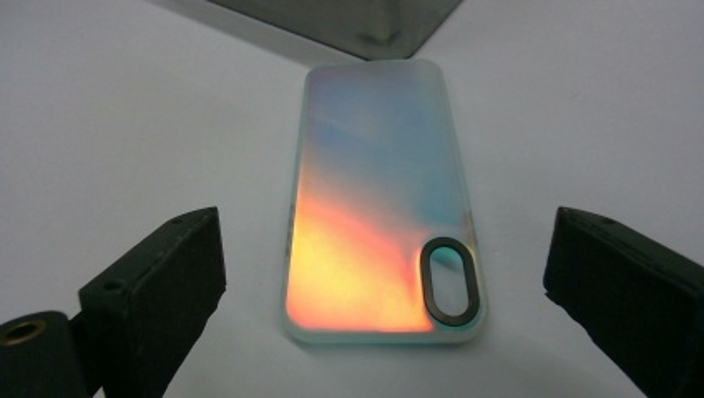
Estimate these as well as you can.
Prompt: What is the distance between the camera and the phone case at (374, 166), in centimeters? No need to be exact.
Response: 17 centimeters.

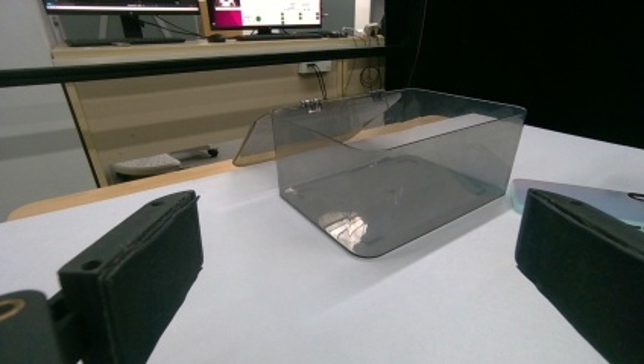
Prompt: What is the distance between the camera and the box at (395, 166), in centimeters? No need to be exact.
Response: 25 centimeters.

